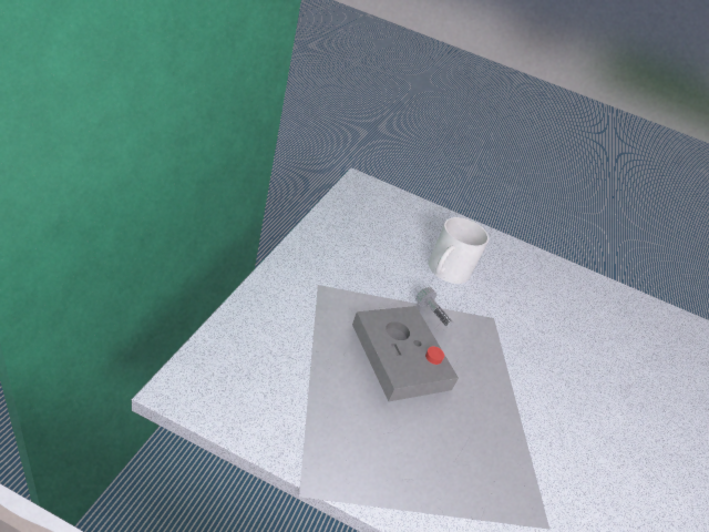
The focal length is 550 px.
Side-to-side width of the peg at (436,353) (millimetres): 28
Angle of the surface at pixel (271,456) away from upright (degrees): 90
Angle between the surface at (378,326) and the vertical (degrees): 90
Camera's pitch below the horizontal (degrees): 38
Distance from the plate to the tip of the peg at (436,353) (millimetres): 11
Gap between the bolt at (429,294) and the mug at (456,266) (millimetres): 48
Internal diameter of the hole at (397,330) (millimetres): 42
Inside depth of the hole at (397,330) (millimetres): 16
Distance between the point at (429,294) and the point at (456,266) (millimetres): 109
